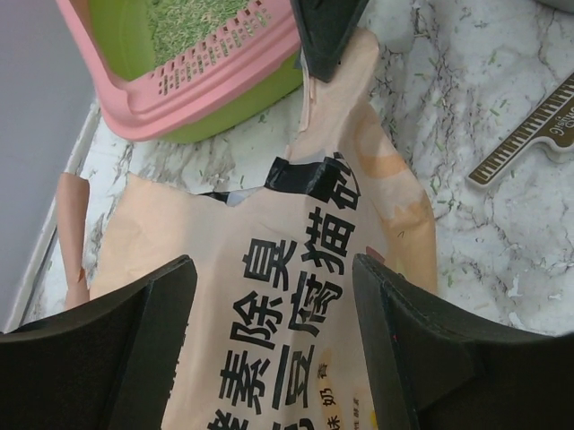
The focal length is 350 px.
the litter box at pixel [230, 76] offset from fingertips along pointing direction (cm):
20.1
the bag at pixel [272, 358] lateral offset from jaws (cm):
left 0.1
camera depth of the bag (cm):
15.4
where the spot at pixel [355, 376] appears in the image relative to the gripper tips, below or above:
below
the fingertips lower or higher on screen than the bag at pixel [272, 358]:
higher
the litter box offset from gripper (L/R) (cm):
left 4.2
